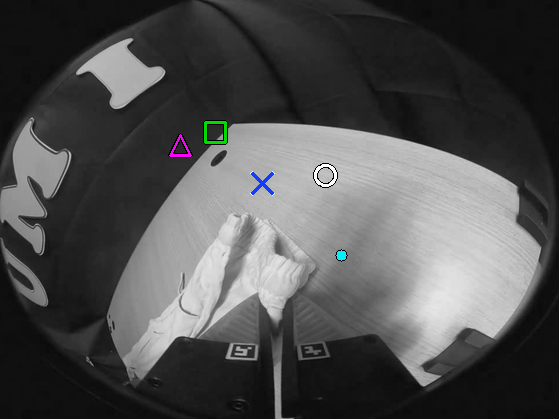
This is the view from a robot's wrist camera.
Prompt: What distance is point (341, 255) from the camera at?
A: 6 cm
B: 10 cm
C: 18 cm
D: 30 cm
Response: C

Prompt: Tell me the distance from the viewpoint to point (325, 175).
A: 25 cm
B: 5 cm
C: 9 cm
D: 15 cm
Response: A

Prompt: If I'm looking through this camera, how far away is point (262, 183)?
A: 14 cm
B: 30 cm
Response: B

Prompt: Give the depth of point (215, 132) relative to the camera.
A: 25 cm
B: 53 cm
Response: B

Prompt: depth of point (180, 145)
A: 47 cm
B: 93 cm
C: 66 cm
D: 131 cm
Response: A

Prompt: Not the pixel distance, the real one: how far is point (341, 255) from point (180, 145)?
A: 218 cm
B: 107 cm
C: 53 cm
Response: C

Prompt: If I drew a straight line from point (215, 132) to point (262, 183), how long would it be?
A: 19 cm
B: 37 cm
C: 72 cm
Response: B

